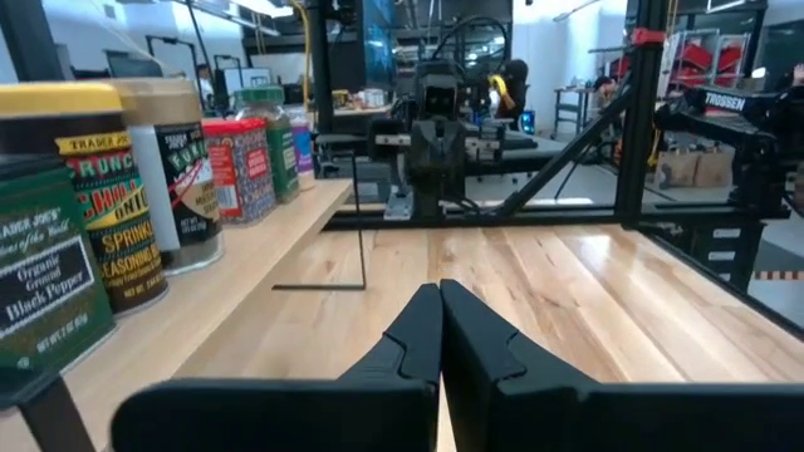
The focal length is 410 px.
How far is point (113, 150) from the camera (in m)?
0.192
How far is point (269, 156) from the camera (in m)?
0.391
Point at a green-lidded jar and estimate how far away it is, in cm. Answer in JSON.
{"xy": [260, 99], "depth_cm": 37.9}
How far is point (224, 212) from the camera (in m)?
0.337
